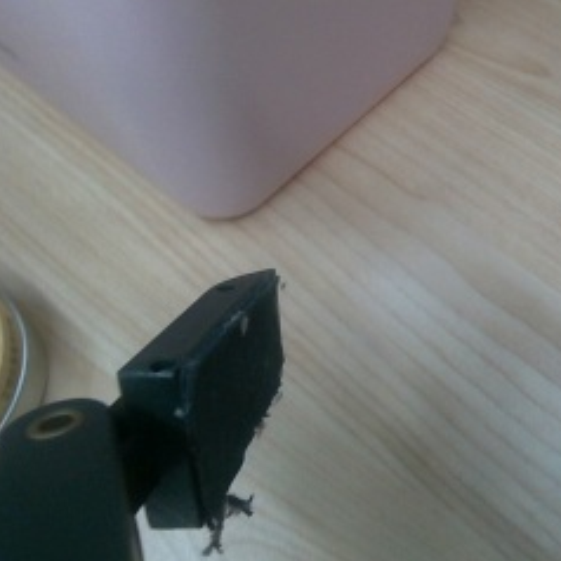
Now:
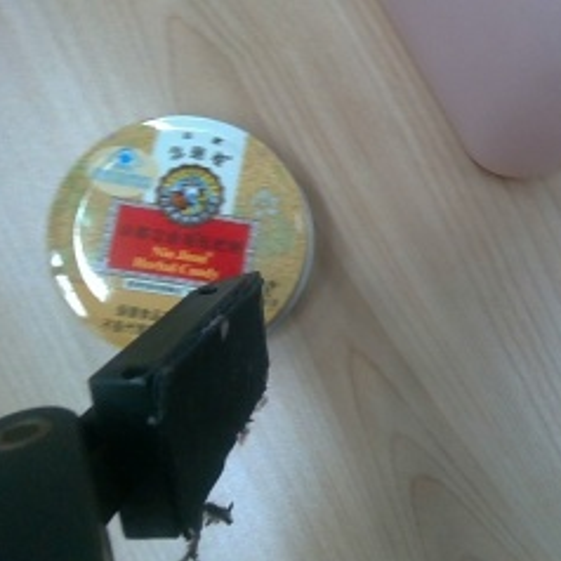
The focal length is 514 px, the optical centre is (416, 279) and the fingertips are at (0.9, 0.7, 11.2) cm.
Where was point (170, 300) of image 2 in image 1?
out of view
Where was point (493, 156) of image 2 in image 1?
[213, 202]
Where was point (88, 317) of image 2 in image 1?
out of view
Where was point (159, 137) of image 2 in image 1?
out of view
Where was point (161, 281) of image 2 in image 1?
out of view
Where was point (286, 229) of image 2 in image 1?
out of view
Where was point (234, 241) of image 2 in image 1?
out of view
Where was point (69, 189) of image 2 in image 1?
out of view
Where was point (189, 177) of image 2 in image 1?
out of view
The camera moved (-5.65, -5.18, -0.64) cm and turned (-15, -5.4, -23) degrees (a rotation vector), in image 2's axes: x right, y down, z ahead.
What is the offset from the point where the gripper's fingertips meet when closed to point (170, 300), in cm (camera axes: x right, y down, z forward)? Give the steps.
Same point in image 1: out of view, so can't triangulate
Depth ≈ 13.9 cm
Right of the camera = (x − centre x) × depth / focal length = (170 − 416) × 13.9 / 514 = -6.7 cm
Down from the camera = (y − centre y) × depth / focal length = (300 − 279) × 13.9 / 514 = 0.6 cm
From the fingertips = (right, down, depth) − fingertips = (-6.7, 0.6, 13.9) − (0.9, 0.7, 11.2) = (-7.6, -0.1, 2.7) cm
Would the fingertips close on that exact spot? no
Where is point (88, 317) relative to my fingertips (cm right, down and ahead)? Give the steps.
Same point in image 1: out of view, so can't triangulate
Depth ≈ 13.6 cm
Right of the camera = (x − centre x) × depth / focal length = (88 − 416) × 13.6 / 514 = -8.7 cm
Down from the camera = (y − centre y) × depth / focal length = (317 − 279) × 13.6 / 514 = 1.0 cm
From the fingertips = (right, down, depth) − fingertips = (-8.7, 1.0, 13.6) − (0.9, 0.7, 11.2) = (-9.6, 0.3, 2.4) cm
Would the fingertips close on that exact spot? no
